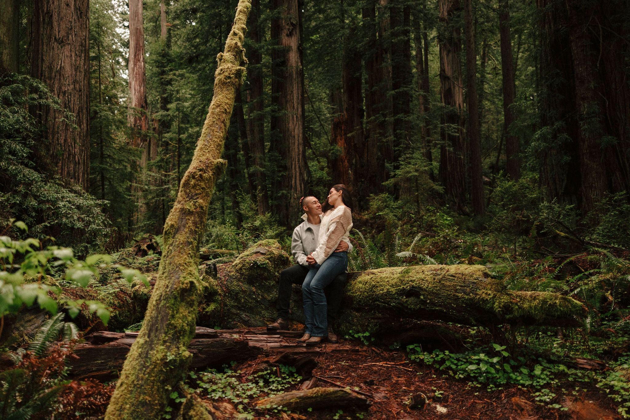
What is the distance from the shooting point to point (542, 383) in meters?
4.12

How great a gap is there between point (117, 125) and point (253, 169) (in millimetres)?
4711

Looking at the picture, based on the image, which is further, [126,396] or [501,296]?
[501,296]

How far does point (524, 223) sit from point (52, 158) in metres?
10.6

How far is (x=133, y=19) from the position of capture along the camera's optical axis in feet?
65.0

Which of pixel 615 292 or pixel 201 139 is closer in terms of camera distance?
pixel 201 139

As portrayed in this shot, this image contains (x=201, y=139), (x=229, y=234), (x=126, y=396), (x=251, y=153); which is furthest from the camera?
(x=251, y=153)

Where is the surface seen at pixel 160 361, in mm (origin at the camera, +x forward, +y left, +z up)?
(3111, 1293, -1272)

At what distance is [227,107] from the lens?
15.4ft

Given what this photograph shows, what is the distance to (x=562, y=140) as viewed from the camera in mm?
8391

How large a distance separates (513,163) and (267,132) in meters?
12.9

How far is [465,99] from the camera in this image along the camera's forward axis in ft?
76.7

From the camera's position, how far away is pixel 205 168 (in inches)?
161

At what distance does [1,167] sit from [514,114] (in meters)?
20.4

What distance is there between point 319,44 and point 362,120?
4.21 metres

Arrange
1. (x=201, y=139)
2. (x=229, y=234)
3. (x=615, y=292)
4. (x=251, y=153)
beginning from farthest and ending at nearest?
1. (x=251, y=153)
2. (x=229, y=234)
3. (x=615, y=292)
4. (x=201, y=139)

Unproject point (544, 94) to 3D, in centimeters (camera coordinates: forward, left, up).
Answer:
(879, -542, 273)

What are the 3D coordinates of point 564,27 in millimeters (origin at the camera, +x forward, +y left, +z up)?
(8633, -5797, 4238)

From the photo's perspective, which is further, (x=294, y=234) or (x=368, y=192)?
(x=368, y=192)

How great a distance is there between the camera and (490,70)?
3097 centimetres

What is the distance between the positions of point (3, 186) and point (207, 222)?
5641 mm

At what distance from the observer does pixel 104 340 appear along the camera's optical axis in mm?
4035

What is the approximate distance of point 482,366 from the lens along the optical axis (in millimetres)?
4434
